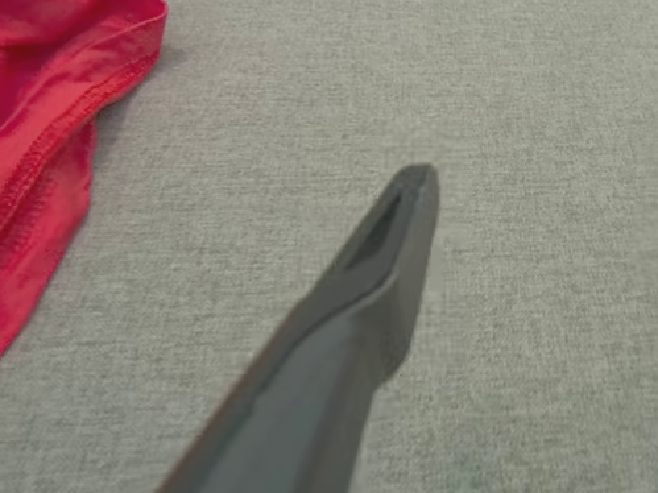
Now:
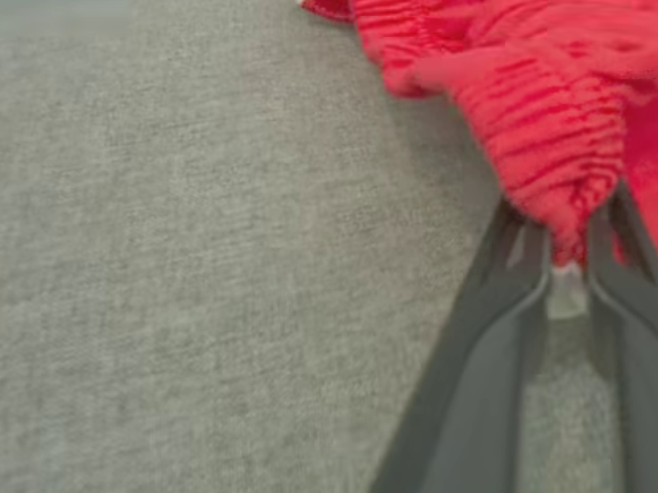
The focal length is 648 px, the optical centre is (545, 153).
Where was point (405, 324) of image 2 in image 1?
[510, 15]
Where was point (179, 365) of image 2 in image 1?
[412, 10]
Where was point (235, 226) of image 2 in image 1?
out of view
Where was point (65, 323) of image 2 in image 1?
out of view
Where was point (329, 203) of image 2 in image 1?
out of view
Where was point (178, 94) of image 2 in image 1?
out of view
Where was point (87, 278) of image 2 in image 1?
out of view
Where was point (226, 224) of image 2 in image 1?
out of view
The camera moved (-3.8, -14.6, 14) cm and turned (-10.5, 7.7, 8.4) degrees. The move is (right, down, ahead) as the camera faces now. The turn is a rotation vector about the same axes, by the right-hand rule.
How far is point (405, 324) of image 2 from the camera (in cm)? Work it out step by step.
In image 1: (510, 15)
Lens distortion: small
Corrected for the turn = (510, 15) rotated by (10.5, -7.7, -8.4) degrees = (386, -105)
Shift in y = -105 - 324 = -429 px
Pixels from centre = -105 - 153 = -258 px
Depth = (focal length · move down - pixels from centre · move ahead) / shift = (648 · (-14.6) - (-258) · 14) / (-429) = (-9460.8 - (-3612)) / (-429) = -5848.8 / (-429) = 13.6 cm
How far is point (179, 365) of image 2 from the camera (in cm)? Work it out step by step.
In image 1: (412, 10)
Lens distortion: small
Corrected for the turn = (412, 10) rotated by (10.5, -7.7, -8.4) degrees = (276, -99)
Shift in y = -99 - 365 = -464 px
Pixels from centre = -99 - 153 = -252 px
Depth = (focal length · move down - pixels from centre · move ahead) / shift = (648 · (-14.6) - (-252) · 14) / (-464) = (-9460.8 - (-3528)) / (-464) = -5932.8 / (-464) = 12.8 cm
